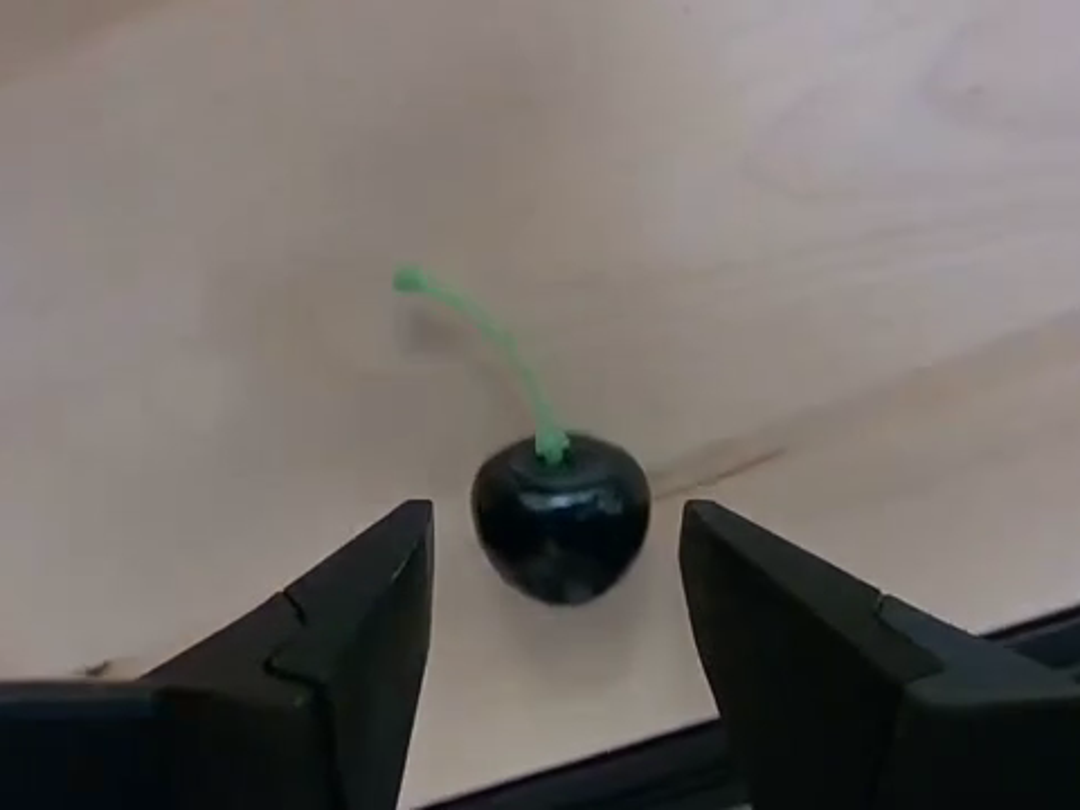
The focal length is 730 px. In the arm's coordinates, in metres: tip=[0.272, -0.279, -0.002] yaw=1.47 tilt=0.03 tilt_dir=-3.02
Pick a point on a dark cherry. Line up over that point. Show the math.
Dark cherry: at (559, 516)
Where the gripper would land: (571, 538)
Error right in the image ≈ -0.001 m
Error up in the image ≈ 0.005 m
Image right, in the arm's axes = (cos(yaw), sin(yaw)) = (cos(1.47), sin(1.47)) = (0.101, 0.995)
Image up, in the arm's axes = (-sin(yaw), cos(yaw)) = (-0.995, 0.101)
Move = error right * image right + error up * image up = -0.001 * (0.101, 0.995) + 0.005 * (-0.995, 0.101) = (-0.005, 0.000) m
Target = tip + move = (0.272, -0.279) + (-0.005, 0.000) = (0.267, -0.279) m
Length of the move = sqrt((-0.005)^2 + 0.000^2) = 0.005 m
Lined up before the move (within 0.02 m)? 0.005 < 0.02, so yes
